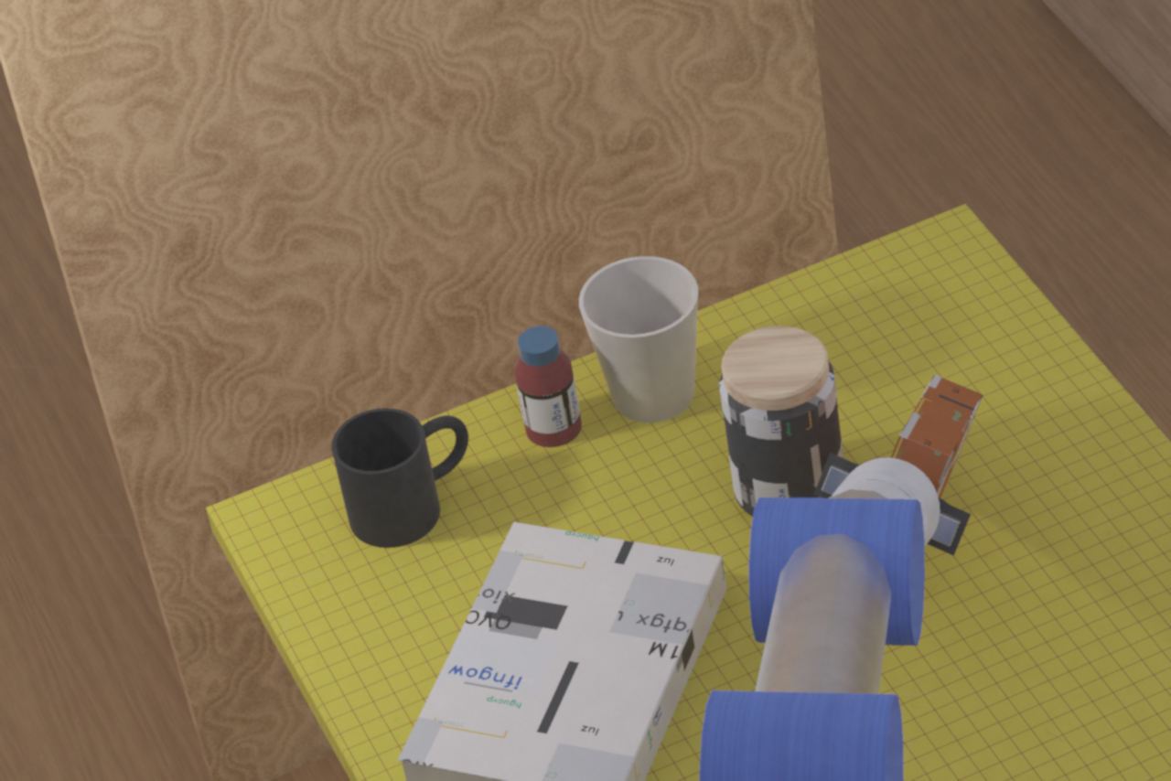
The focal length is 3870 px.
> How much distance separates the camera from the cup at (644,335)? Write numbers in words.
Two hundred eighty-four centimetres
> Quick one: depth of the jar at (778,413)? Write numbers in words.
Two hundred seventy-four centimetres
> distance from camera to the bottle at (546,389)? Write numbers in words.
Two hundred eighty-seven centimetres
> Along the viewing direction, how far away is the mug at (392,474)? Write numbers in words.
Two hundred eighty centimetres
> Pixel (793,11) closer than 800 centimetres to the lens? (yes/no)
Yes
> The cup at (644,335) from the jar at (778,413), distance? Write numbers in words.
Fifteen centimetres
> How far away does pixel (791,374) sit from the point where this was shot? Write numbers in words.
Two hundred seventy-four centimetres
